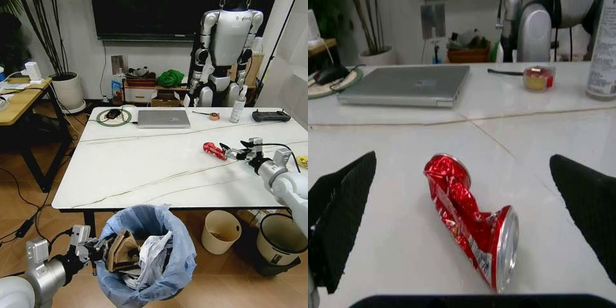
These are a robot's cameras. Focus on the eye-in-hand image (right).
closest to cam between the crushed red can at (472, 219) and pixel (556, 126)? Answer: the crushed red can at (472, 219)
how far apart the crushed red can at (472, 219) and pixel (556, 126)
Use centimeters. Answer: about 24.9cm
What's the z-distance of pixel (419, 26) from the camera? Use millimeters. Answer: about 2213mm
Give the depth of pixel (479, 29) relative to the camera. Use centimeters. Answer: about 208.8cm
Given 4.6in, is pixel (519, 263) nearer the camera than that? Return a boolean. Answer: false
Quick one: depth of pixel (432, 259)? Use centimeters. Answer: about 21.4cm
